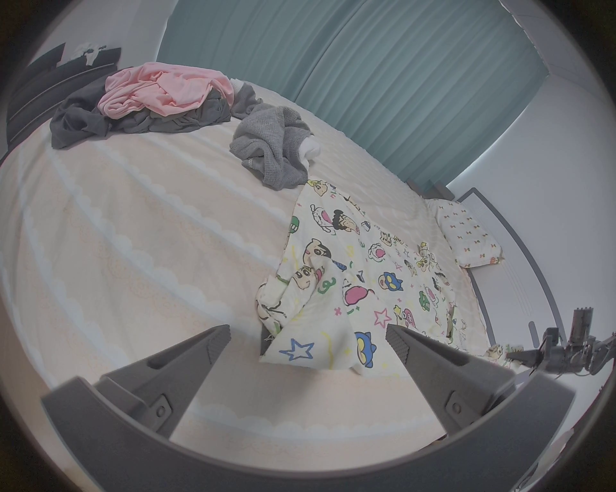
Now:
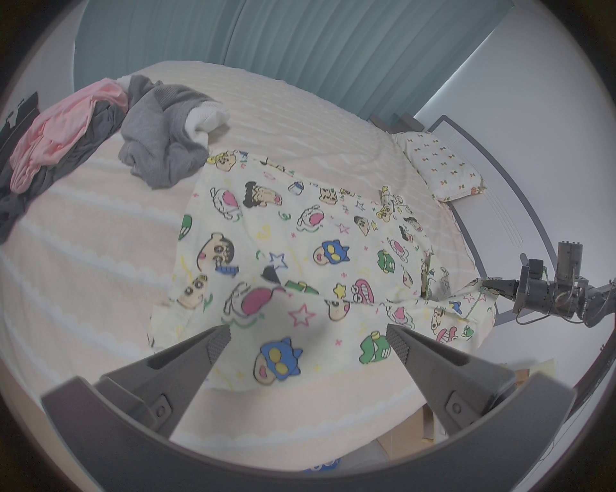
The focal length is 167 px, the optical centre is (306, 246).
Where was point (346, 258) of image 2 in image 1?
[401, 289]
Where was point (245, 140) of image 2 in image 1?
[326, 176]
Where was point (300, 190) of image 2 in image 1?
[368, 228]
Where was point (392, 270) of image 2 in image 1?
[428, 309]
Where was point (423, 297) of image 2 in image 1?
[448, 338]
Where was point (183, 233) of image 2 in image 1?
[293, 229]
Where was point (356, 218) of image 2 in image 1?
[405, 261]
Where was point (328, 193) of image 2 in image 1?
[386, 237]
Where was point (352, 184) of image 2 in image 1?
[400, 234]
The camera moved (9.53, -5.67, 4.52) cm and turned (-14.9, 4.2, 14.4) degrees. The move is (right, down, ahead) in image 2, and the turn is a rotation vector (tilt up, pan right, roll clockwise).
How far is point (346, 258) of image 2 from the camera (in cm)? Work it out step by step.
Match in image 1: (401, 289)
Lens distortion: too large to triangulate
Depth by eye ≈ 25.0 cm
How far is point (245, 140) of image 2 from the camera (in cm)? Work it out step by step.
Match in image 1: (326, 176)
Lens distortion: too large to triangulate
Depth by eye ≈ 30.2 cm
